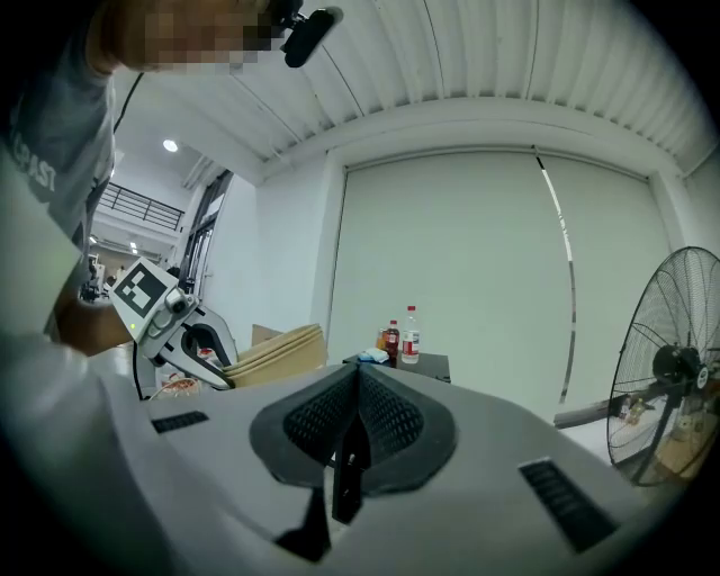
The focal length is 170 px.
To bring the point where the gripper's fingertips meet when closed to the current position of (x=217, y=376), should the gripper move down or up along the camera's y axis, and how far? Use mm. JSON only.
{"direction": "down", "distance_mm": 60}

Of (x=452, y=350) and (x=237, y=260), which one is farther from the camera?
(x=237, y=260)

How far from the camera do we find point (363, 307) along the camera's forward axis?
1.154 metres

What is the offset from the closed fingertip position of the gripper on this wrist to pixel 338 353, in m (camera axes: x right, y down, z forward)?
(-0.160, 0.461, 1.069)

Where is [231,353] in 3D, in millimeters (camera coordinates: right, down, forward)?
(-168, 92, 181)

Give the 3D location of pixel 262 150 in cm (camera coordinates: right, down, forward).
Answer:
(-109.7, -147.7, 146.6)

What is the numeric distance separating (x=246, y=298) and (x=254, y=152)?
5.366ft

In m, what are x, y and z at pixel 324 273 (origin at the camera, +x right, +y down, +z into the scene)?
(-0.261, -0.062, 1.199)

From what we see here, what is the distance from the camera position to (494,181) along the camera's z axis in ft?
3.033

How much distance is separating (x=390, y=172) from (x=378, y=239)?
60.0cm

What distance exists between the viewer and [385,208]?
120.8 cm

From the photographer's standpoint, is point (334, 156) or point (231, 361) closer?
point (231, 361)

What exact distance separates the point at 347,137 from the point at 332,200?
0.609 metres

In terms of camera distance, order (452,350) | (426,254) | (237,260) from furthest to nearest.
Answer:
(237,260) → (426,254) → (452,350)

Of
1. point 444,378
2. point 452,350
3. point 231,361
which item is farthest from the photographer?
point 452,350

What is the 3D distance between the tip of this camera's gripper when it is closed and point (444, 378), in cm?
45.4

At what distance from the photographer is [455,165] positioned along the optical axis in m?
1.051

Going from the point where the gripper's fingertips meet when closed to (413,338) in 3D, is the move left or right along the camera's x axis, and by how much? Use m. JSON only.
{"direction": "right", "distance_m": 0.194}

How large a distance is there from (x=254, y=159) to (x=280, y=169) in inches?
15.44

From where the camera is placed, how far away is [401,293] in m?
1.072

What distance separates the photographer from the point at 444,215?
1034 millimetres

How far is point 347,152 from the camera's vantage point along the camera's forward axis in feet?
4.265

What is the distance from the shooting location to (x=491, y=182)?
0.934 metres

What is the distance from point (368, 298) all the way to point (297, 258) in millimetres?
600

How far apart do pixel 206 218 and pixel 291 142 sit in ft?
8.828

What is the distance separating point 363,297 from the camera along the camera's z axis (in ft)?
3.825

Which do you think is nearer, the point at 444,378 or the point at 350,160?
the point at 444,378
